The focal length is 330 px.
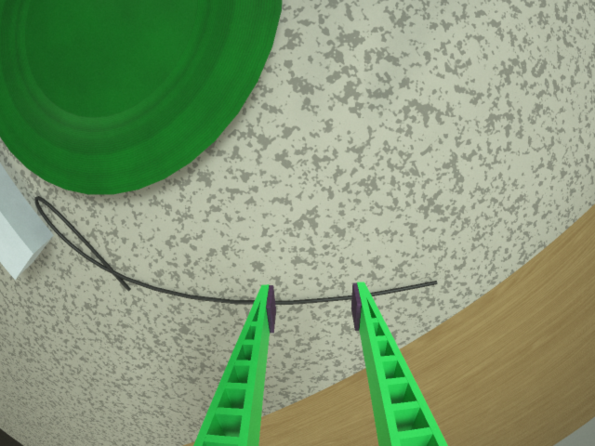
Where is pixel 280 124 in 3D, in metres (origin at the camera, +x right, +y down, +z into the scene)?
(-0.012, -0.066, 0.212)

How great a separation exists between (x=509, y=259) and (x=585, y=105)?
163 mm

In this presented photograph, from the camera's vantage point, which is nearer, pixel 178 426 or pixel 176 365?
pixel 176 365

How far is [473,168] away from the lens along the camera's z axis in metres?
0.226

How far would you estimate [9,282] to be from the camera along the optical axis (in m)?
0.274

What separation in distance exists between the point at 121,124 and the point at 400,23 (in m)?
0.202

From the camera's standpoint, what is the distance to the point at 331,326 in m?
0.292

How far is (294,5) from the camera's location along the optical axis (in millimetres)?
177

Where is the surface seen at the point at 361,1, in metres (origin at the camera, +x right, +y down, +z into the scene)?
(0.039, -0.143, 0.175)

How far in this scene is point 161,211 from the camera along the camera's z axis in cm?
23.9

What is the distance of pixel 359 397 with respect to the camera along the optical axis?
56.96 inches

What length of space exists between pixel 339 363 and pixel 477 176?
22.5 cm

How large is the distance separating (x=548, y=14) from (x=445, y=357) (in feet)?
4.913

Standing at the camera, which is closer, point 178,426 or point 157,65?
point 157,65

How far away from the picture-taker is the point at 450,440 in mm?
1791

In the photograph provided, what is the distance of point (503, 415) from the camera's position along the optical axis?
170.1 centimetres

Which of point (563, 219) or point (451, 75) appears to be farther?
point (563, 219)

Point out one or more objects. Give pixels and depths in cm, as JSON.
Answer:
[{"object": "plate", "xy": [118, 83], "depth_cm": 19.2}]
